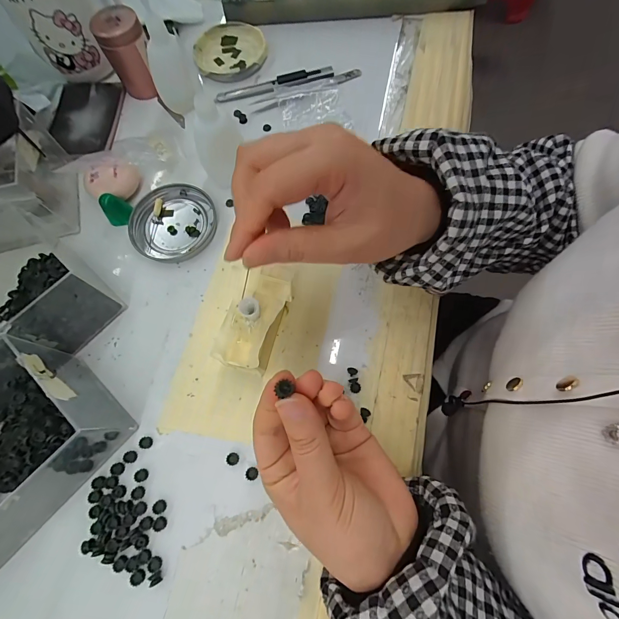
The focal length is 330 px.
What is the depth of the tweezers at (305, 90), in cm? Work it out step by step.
Opposite edges: (254, 106), (361, 71)
True size parallel to the image plane ≈ 11.9 cm
Size in pixels = √((361 − 254)² + (106 − 71)²) = 113 px
Distance from the camera = focal length × true size ÷ size in pixels = 330 × 11.9 ÷ 113 = 34.8 cm
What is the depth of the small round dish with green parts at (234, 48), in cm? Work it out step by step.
Opposite edges: (192, 52), (267, 52)
True size parallel to the image plane ≈ 8.5 cm
Size in pixels = 267 − 192 = 75 px
Distance from the camera = focal length × true size ÷ size in pixels = 330 × 8.5 ÷ 75 = 37.4 cm
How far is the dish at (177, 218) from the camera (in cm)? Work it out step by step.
Opposite edges: (127, 224), (217, 224)
True size parallel to the image plane ≈ 8.4 cm
Size in pixels = 217 − 127 = 90 px
Distance from the camera = focal length × true size ÷ size in pixels = 330 × 8.4 ÷ 90 = 30.8 cm
